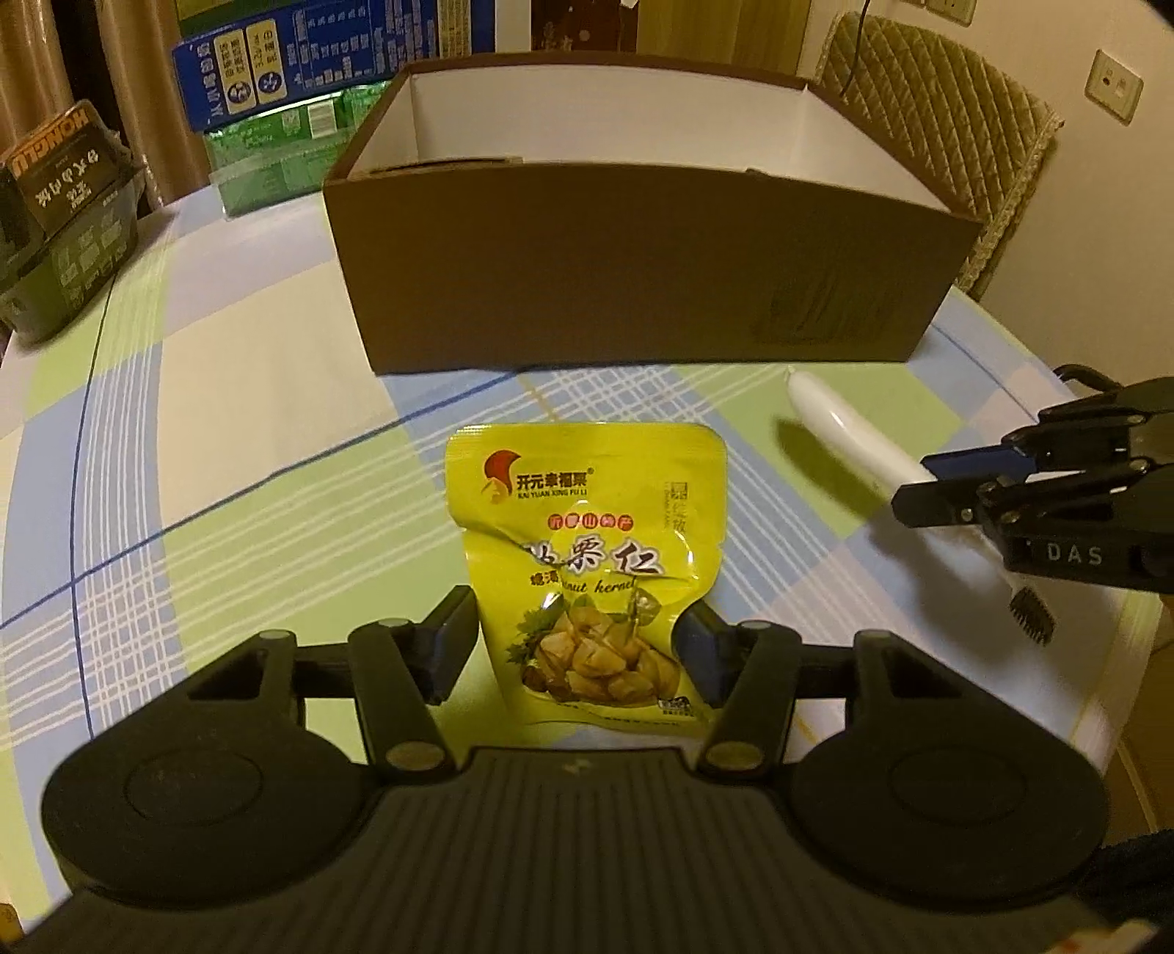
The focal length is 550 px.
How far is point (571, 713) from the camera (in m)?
0.138
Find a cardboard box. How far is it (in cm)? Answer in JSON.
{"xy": [523, 210], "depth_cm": 21.2}
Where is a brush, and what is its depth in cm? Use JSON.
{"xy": [837, 425], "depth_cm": 21.4}
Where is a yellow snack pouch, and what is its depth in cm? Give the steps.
Pixel: (593, 528)
Opposite edges: (585, 423), (585, 721)
Size in pixels = 721 - 423 = 298 px
Physical size ≈ 8.2 cm
Depth = focal length × physical size / size in pixels = 550 × 8.2 / 298 = 15.1 cm
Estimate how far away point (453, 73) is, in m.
0.337
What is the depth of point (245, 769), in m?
0.050
